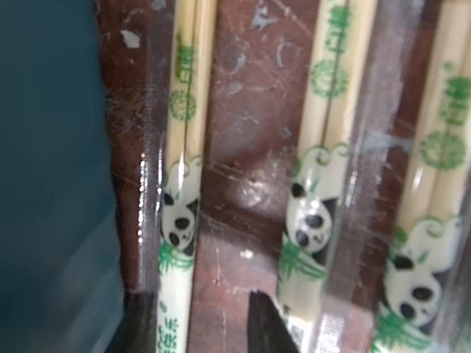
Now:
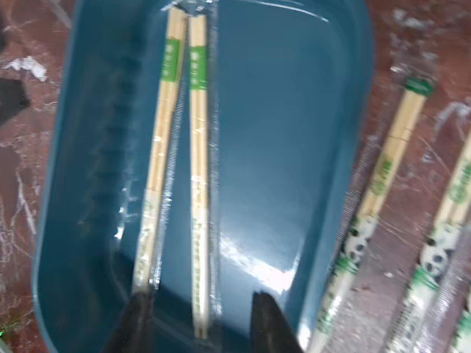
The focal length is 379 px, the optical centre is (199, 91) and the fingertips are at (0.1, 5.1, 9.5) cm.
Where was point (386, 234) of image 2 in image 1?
[225, 184]
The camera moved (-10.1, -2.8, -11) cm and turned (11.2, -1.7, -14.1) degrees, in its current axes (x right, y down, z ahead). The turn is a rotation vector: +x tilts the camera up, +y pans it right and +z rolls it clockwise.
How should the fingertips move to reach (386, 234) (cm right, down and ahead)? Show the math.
In image 1: (225, 184)
Lens distortion: small
Without the rotation = (225, 184) rotated by (-11.2, 1.7, 14.1) degrees = (204, 272)
Disparity in x = 204 - 386 = -182 px
Pixels from centre = 204 - 199 = 5 px
Depth = (focal length · move right - pixels from centre · move ahead) / disparity = (379 · (-10.1) - 5 · (-11)) / (-182) = (-3827.9 - (-55)) / (-182) = -3772.9 / (-182) = 20.7 cm
Right of the camera ≈ 10.3 cm
Down from the camera ≈ 7.3 cm
From the fingertips = (right, down, depth) - fingertips = (10.3, 7.3, 20.7) - (0.1, 5.1, 9.5) = (10.2, 2.2, 11.2) cm
Would closing now pinch that exact spot? no
